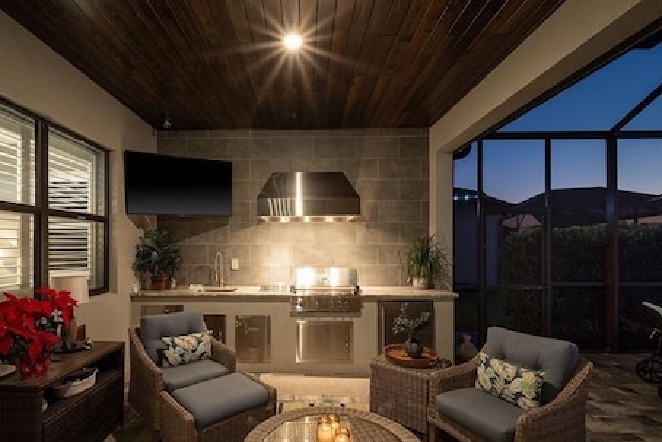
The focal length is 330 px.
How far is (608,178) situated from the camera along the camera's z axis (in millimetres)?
4889

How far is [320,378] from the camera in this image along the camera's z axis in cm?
370

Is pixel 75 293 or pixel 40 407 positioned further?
pixel 75 293

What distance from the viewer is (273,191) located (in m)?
4.25

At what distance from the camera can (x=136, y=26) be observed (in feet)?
7.83

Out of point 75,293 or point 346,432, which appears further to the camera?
point 75,293

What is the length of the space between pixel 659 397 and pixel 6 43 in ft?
20.3

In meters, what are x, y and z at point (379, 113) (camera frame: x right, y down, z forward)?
(0.54, -1.24, 4.21)

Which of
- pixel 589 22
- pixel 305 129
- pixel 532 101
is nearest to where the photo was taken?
pixel 589 22

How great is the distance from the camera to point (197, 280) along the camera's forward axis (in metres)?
4.38

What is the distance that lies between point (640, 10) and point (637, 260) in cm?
415

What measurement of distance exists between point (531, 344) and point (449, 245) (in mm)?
2243

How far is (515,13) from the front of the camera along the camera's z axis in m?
2.48

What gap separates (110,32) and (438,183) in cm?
372

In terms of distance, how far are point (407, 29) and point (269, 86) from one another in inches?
55.7

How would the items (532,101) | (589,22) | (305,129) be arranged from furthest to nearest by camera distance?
(305,129), (532,101), (589,22)

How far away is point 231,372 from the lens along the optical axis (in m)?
2.55

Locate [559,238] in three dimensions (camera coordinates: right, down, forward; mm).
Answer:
(3032, 294, 4822)

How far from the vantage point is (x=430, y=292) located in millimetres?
4044

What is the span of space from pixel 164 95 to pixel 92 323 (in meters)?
2.44

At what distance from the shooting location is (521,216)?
480cm

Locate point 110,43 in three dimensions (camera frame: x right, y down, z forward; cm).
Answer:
(-171, -134, 256)
